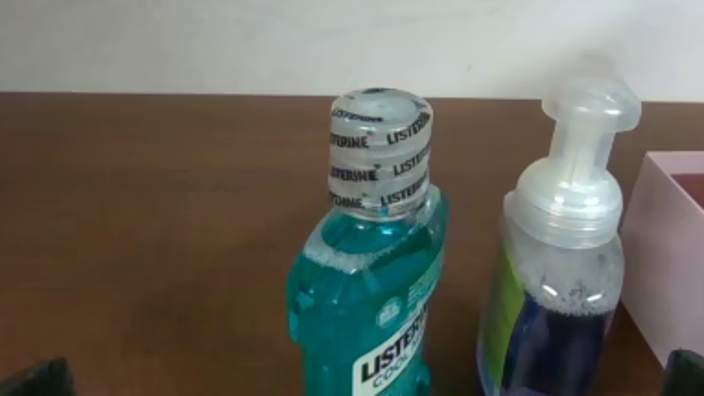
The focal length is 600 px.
Input: how far from the teal mouthwash bottle at [365, 271] are the gripper tips right now
Report lengths in cm.
Output: ~8.6 centimetres.
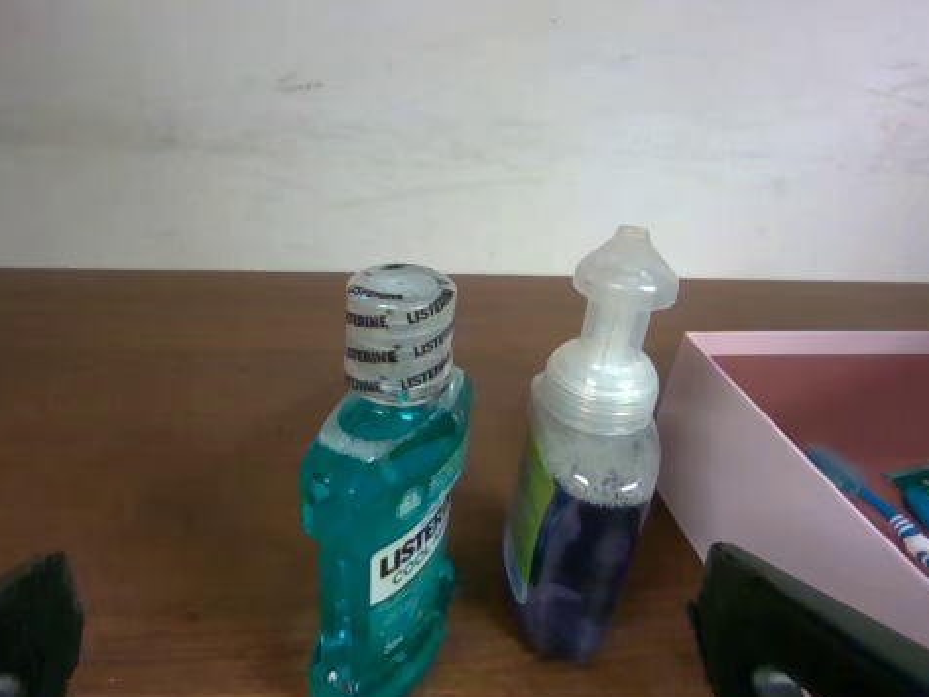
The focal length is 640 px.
Input: how far from the teal mouthwash bottle at [384, 459] are the gripper tips right now
Report lengths in cm.
Output: ~8.6 centimetres.
